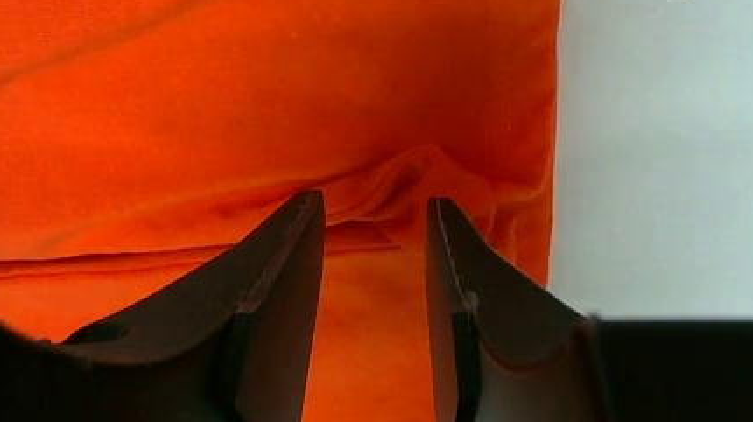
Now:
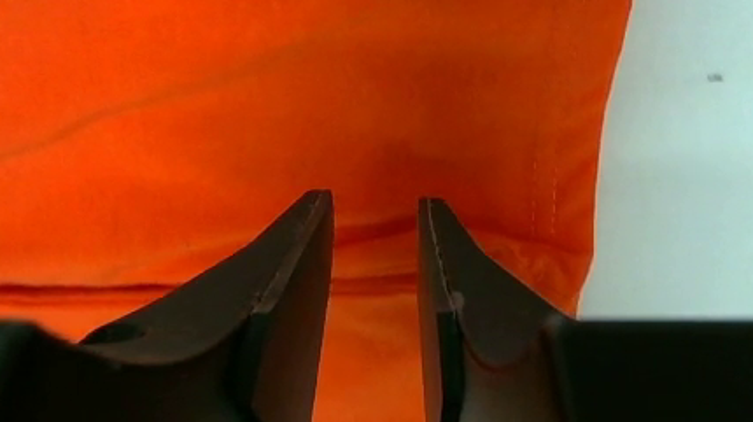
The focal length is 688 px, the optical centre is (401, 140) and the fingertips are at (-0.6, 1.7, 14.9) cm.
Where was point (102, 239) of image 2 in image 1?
[35, 209]
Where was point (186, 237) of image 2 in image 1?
[122, 202]
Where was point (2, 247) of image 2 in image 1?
out of view
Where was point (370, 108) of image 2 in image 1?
[302, 50]
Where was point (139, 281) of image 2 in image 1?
[80, 252]
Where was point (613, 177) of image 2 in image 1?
[573, 113]
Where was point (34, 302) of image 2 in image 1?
out of view
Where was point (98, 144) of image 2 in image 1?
[15, 108]
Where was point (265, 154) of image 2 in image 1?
[194, 108]
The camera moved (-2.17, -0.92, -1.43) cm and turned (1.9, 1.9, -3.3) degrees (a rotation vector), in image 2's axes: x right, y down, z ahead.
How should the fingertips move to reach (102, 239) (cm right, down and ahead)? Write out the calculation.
Match in image 1: (35, 209)
Lens distortion: small
Without the rotation = (35, 209) rotated by (-1.9, -1.9, 3.3) degrees = (0, 211)
Shift in x = 0 - 102 = -102 px
Pixels from centre = 0 - 401 = -401 px
Depth = (focal length × move right - pixels from centre × move ahead) / shift = (688 × (-2.17) - (-401) × (-1.43)) / (-102) = (-1492.96 - 573.43) / (-102) = -2066.39 / (-102) = 20.3 cm
Right of the camera = (x - centre x) × depth / focal length = (102 - 401) × 20.3 / 688 = -8.8 cm
Down from the camera = (y - centre y) × depth / focal length = (239 - 140) × 20.3 / 688 = 2.9 cm
Offset = (right, down, depth) - fingertips = (-8.8, 2.9, 20.3) - (-0.6, 1.7, 14.9) = (-8.2, 1.2, 5.4) cm
Would closing now pinch that exact spot? no
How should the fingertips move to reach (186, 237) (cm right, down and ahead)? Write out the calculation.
Match in image 1: (122, 202)
Lens distortion: small
Without the rotation = (122, 202) rotated by (-1.9, -1.9, 3.3) degrees = (90, 209)
Shift in x = 90 - 186 = -96 px
Pixels from centre = 90 - 401 = -311 px
Depth = (focal length × move right - pixels from centre × move ahead) / shift = (688 × (-2.17) - (-311) × (-1.43)) / (-96) = (-1492.96 - 444.73) / (-96) = -1937.69 / (-96) = 20.2 cm
Right of the camera = (x - centre x) × depth / focal length = (186 - 401) × 20.2 / 688 = -6.3 cm
Down from the camera = (y - centre y) × depth / focal length = (237 - 140) × 20.2 / 688 = 2.8 cm
Offset = (right, down, depth) - fingertips = (-6.3, 2.8, 20.2) - (-0.6, 1.7, 14.9) = (-5.7, 1.1, 5.3) cm
Would closing now pinch that exact spot? no
